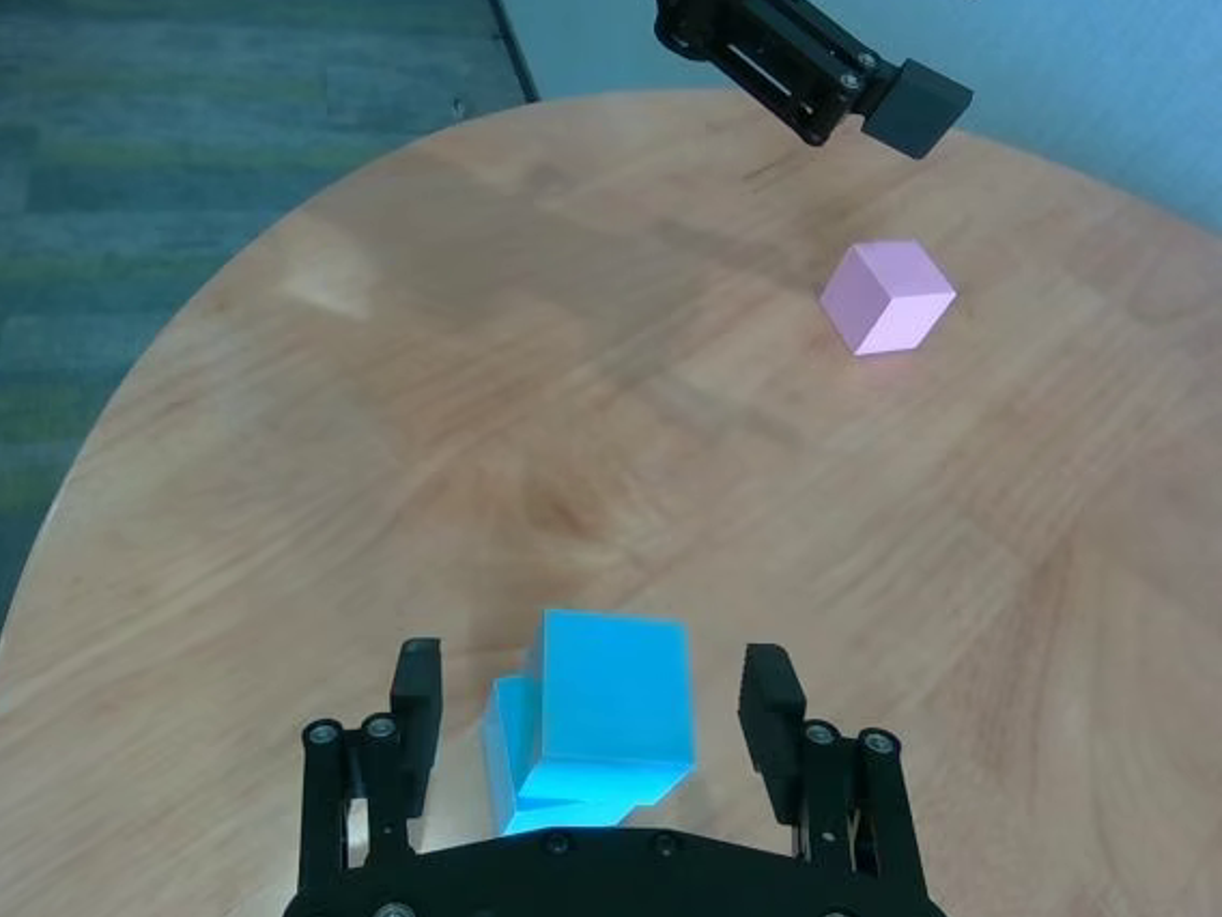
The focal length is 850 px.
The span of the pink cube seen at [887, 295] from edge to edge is 4.3 cm.
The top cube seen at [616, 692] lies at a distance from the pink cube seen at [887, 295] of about 20.8 cm.
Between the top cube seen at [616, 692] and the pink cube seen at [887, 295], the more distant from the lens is the pink cube.
